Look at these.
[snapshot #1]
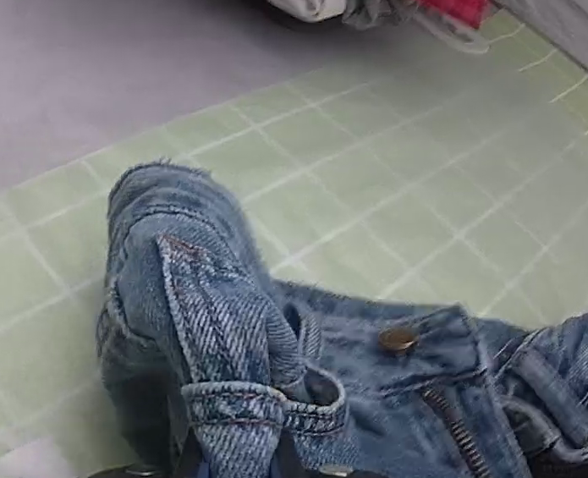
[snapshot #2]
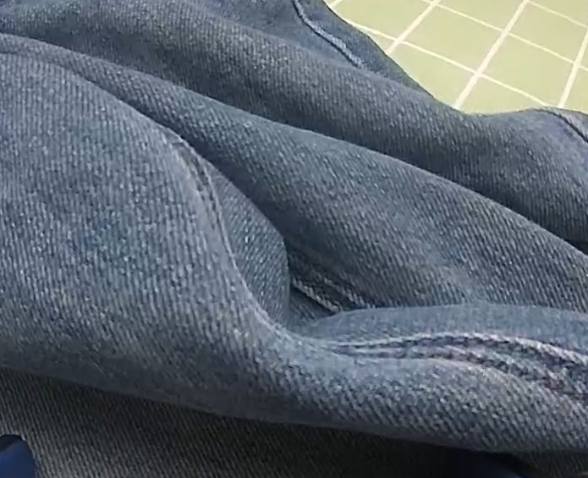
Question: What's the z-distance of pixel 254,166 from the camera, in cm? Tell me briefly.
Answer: Depth: 13.3 cm.

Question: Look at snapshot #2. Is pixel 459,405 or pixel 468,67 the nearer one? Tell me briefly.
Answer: Pixel 459,405, by the look of it.

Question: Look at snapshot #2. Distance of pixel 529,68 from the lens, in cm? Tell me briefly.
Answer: Roughly 26.7 cm.

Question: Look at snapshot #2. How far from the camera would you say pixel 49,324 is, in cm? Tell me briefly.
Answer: Roughly 10.4 cm.

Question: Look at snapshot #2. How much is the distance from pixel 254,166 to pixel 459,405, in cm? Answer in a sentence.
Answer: The distance is about 6.5 cm.

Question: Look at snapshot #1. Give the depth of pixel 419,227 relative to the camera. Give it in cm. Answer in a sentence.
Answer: That's 32.5 cm.

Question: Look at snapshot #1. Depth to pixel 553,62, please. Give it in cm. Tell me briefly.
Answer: 52.8 cm from the camera.

